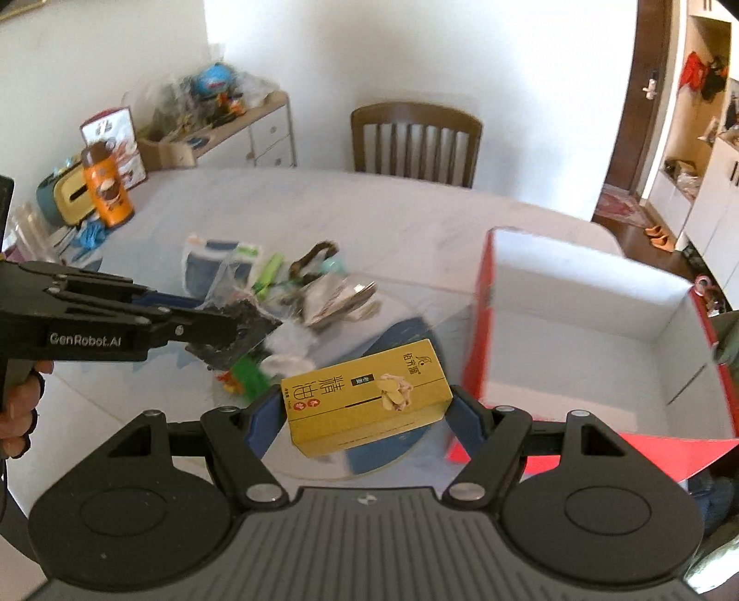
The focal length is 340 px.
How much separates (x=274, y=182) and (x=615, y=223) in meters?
2.406

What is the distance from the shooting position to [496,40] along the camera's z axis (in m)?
0.830

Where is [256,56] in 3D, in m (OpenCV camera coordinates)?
(-0.432, -0.993, 1.041)

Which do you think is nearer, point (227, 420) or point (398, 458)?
point (227, 420)

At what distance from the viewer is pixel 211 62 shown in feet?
3.413

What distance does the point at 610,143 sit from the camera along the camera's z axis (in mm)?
938

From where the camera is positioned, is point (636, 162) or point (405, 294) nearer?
point (405, 294)

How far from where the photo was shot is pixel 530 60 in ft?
2.764

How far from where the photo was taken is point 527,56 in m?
0.836

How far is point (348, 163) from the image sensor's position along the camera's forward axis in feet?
4.351

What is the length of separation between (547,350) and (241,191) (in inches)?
23.88

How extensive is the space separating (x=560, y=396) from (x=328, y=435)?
0.292 meters

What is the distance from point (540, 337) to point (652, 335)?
17.7 cm

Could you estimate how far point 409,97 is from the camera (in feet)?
3.524

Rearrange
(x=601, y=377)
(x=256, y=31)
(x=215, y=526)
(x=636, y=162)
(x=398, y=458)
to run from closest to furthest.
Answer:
(x=215, y=526) < (x=398, y=458) < (x=601, y=377) < (x=256, y=31) < (x=636, y=162)

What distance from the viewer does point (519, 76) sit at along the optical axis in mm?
900

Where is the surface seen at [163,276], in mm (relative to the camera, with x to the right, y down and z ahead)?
(-309, -50, 463)

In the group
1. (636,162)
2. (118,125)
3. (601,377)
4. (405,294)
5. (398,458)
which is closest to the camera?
(398,458)

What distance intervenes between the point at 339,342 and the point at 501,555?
13.28 inches

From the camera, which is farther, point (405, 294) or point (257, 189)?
point (257, 189)

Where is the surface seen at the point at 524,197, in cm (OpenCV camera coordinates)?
(63.1, -44.2, 122.2)

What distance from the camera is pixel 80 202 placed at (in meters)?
0.583

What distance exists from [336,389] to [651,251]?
2583 mm
